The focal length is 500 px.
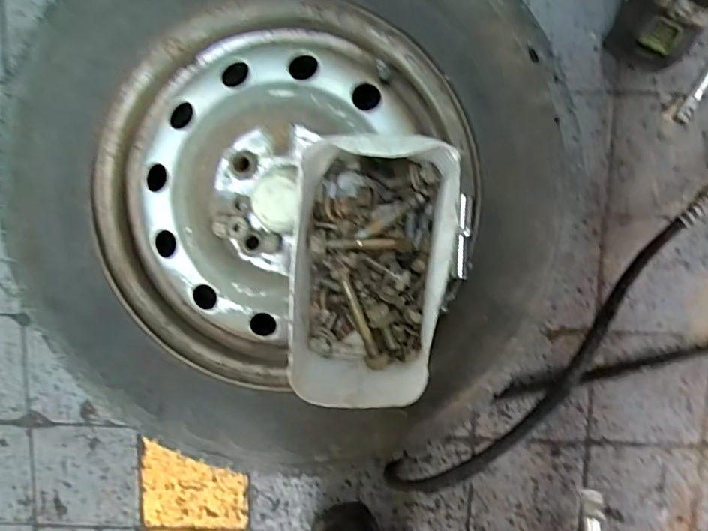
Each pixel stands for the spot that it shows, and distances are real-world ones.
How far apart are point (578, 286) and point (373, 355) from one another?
33.2 centimetres

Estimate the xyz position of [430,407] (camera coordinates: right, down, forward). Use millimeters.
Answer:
(78, 144, 502)

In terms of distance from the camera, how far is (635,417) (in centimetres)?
65.8

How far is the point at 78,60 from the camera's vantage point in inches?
18.79

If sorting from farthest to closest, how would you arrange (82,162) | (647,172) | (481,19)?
(647,172) > (82,162) > (481,19)

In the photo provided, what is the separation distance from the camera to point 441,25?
0.455 meters

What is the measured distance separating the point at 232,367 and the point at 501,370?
0.914 ft

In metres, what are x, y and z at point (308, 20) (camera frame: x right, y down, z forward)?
(-0.044, -0.238, 0.487)

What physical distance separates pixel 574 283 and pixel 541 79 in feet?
0.970

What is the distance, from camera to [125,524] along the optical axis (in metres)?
0.732

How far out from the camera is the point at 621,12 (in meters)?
0.596

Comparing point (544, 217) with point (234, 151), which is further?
point (234, 151)

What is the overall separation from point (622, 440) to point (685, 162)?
37.5 centimetres

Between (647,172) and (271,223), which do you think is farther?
(647,172)

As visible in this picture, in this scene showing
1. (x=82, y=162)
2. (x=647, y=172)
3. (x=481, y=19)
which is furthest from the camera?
(x=647, y=172)

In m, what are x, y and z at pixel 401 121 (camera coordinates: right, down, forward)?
(0.047, -0.140, 0.486)

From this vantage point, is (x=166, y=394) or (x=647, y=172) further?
(x=647, y=172)

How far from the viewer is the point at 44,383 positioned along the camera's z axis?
0.710 metres

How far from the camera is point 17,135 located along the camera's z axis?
49.9cm

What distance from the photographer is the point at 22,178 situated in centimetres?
50.0

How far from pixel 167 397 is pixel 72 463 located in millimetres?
327

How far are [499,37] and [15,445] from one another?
2.705 feet

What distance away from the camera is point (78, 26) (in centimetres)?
47.4
